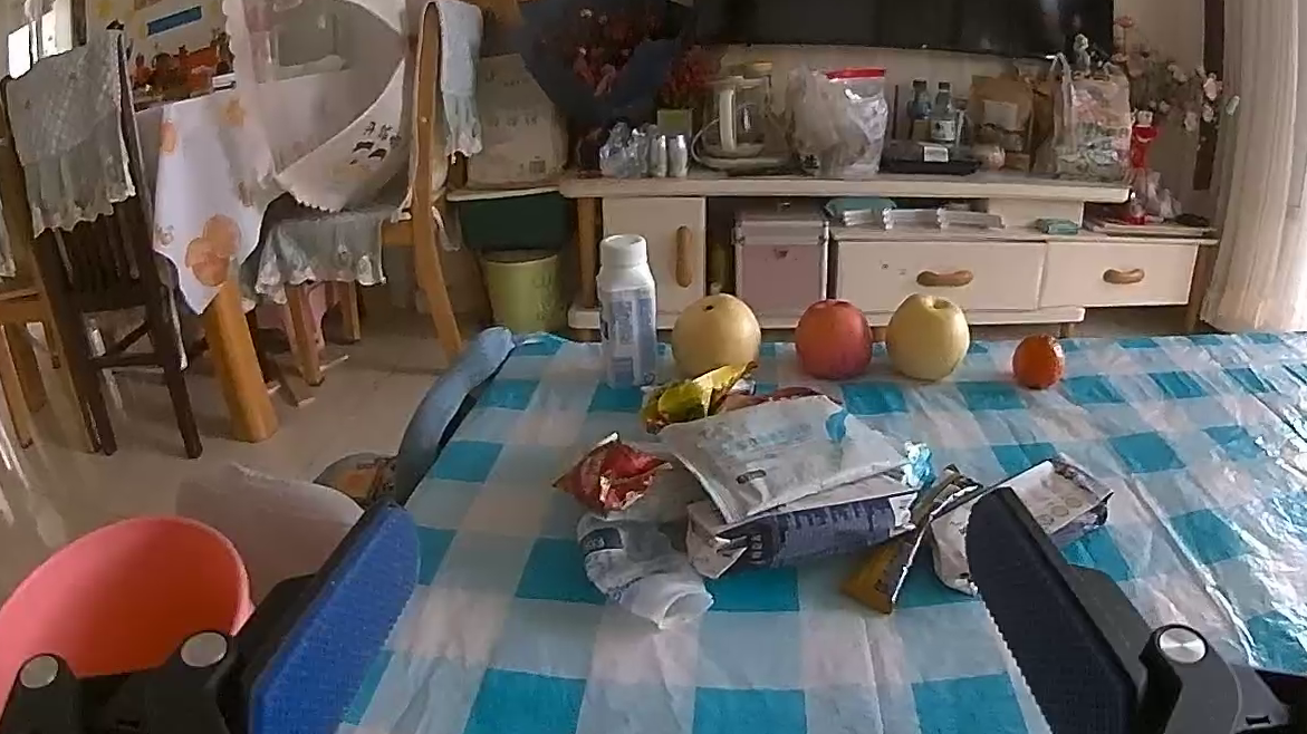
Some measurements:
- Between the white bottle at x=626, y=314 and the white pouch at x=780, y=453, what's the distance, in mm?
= 227
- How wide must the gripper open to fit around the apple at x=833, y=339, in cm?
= 7.3
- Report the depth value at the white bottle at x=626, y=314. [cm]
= 58.8
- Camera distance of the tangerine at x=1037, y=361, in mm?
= 572
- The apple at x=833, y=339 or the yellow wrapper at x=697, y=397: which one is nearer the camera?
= yellow wrapper
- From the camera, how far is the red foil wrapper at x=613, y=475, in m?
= 0.375
